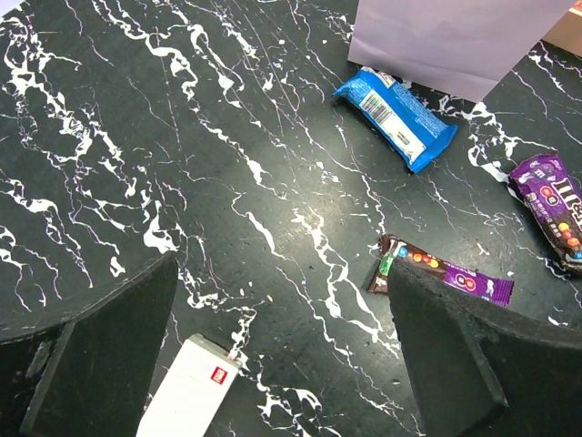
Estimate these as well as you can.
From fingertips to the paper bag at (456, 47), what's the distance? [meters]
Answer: The straight-line distance between the gripper tips and the paper bag at (456, 47) is 0.288 m.
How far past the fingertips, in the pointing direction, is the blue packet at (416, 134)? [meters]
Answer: The blue packet at (416, 134) lies ahead of the gripper tips, along the gripper axis, by 0.217 m.
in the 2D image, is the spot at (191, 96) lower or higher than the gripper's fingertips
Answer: In the 2D image, the spot at (191, 96) appears higher than the gripper's fingertips.
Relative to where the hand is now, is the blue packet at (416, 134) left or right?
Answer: The lateral correction needed for the blue packet at (416, 134) is to the right.
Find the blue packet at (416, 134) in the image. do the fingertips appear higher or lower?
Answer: In the image, the fingertips appear lower than the blue packet at (416, 134).
